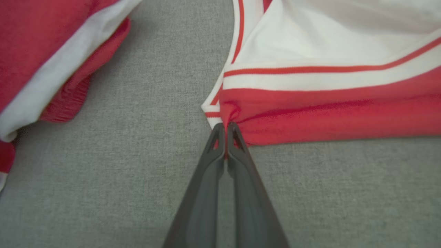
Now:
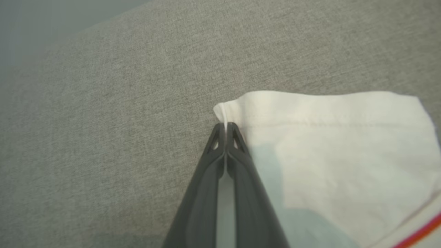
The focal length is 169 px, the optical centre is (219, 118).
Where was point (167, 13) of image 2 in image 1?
out of view
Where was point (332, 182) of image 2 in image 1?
out of view
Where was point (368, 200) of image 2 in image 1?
out of view
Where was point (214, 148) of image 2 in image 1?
on the gripper
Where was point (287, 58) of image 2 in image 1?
out of view
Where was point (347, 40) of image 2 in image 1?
out of view
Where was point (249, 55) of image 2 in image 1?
out of view
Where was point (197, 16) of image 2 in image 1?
out of view
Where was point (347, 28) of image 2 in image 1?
out of view
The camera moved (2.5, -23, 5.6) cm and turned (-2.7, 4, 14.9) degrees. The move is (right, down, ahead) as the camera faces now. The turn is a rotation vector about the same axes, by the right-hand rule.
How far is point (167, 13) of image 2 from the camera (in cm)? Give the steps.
Match in image 1: out of view, so can't triangulate
Depth ≈ 14.2 cm
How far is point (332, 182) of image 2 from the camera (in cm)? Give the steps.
Match in image 1: out of view, so can't triangulate
Depth ≈ 8.2 cm
